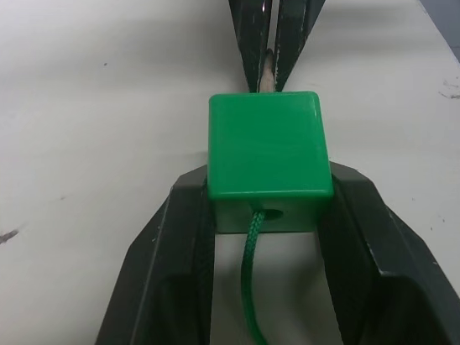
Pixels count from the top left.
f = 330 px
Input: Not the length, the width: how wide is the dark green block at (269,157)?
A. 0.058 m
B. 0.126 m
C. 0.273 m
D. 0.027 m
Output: D. 0.027 m
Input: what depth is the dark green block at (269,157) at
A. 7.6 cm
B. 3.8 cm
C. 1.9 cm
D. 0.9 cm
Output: A. 7.6 cm
